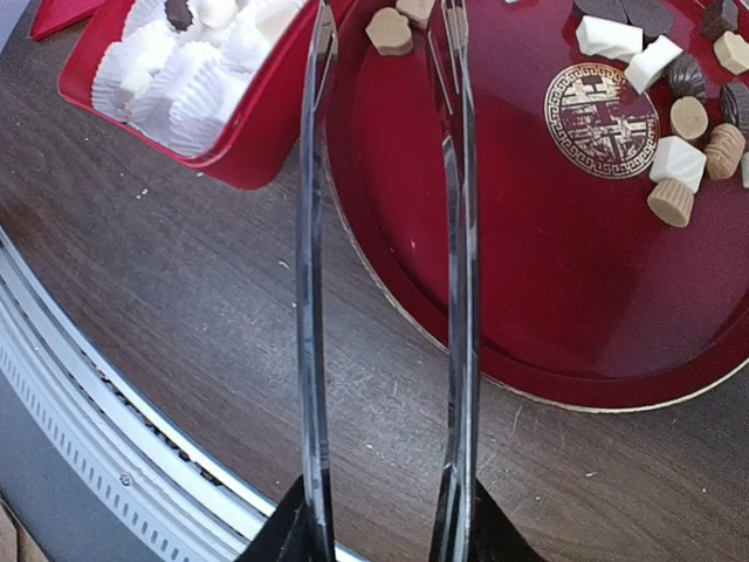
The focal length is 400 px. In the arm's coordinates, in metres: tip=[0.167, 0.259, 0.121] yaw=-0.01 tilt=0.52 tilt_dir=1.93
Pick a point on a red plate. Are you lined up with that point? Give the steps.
Red plate: pixel (614, 309)
Going straight down, the gripper lands at: (428, 395)
Offset right in the picture ≈ 0.100 m
Offset up in the picture ≈ 0.042 m
Picture right, in the arm's axes = (cos(yaw), sin(yaw)) = (cos(-0.01), sin(-0.01)) = (1.000, -0.010)
Picture up, in the arm's axes = (-sin(yaw), cos(yaw)) = (0.010, 1.000)
Move = offset right × picture right + offset up × picture up = 0.100 × (1.000, -0.010) + 0.042 × (0.010, 1.000) = (0.100, 0.041) m
Target = tip + move = (0.167, 0.259) + (0.100, 0.041) = (0.267, 0.300) m
Length of the move = √(0.100² + 0.041²) = 0.108 m
Lined up (within 0.02 m)? 0.108 ≥ 0.02, so no
